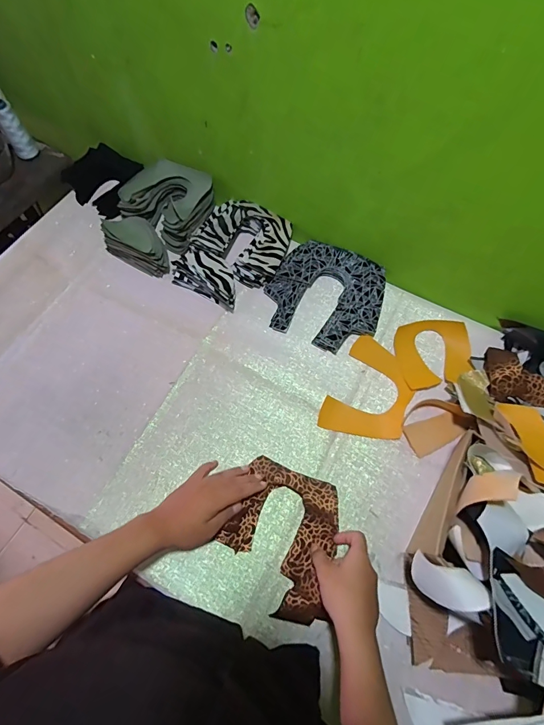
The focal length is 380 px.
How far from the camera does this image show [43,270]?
0.691m

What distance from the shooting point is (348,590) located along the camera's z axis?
1.425 feet

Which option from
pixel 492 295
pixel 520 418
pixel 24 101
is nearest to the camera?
pixel 520 418

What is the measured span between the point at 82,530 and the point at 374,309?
552 mm

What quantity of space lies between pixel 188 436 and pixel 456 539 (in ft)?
1.209

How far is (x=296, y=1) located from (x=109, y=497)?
2.169ft

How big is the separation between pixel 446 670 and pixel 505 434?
293mm

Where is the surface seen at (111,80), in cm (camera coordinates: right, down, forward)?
(-28.8, -50.6, 66.0)

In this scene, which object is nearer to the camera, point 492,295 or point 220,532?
point 220,532

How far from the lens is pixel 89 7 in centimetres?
56.1

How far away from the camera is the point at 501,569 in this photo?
41.2 cm

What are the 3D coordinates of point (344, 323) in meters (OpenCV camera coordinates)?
(0.119, -0.065, 0.637)

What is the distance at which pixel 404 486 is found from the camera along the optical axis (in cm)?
56.5

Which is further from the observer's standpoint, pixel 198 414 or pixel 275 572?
pixel 198 414

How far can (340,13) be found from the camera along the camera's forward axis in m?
0.408

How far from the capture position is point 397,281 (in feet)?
2.280

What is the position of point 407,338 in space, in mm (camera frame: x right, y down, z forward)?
(229, -42, 660)

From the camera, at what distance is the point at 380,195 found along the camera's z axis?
1.902 ft

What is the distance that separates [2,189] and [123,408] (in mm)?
586

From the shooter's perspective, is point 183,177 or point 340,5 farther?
point 183,177

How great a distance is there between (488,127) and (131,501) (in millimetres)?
646

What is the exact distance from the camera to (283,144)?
0.593 meters

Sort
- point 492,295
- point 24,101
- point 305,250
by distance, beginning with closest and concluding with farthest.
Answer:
point 492,295 → point 305,250 → point 24,101
